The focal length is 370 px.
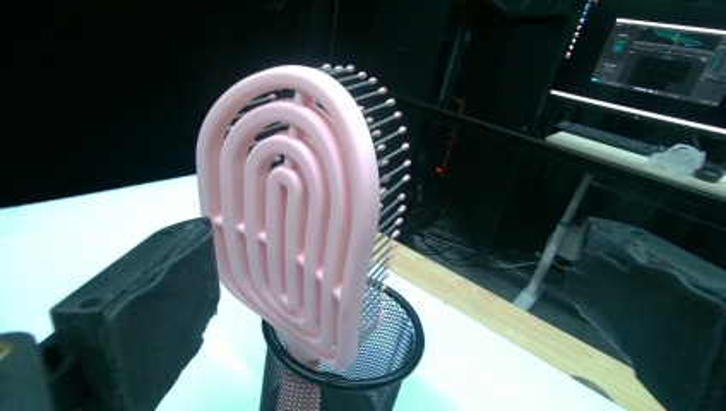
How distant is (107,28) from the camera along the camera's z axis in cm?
92.3

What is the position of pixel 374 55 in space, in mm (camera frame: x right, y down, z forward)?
(51, -609, 1492)

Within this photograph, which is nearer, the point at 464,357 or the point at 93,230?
the point at 464,357

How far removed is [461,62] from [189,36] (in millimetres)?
1214

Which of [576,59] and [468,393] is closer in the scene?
[468,393]

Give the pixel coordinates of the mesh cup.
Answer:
(343, 363)

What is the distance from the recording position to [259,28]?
1.235 metres

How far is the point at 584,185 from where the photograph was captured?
53.96 inches

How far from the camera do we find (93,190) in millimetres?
1062

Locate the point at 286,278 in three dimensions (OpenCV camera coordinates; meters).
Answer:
(-0.028, 0.027, 0.140)

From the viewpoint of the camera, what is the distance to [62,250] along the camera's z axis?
34.8cm

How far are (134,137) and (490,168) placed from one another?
4.603 ft

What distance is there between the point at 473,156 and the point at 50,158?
1.647 meters

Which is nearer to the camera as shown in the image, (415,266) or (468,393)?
(468,393)

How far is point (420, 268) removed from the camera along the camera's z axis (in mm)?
485

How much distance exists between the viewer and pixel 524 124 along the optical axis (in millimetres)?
1429

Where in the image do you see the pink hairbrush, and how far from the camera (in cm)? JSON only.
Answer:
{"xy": [295, 214], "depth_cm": 12.1}

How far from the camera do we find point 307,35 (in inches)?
50.79

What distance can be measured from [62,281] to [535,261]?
75.89 inches
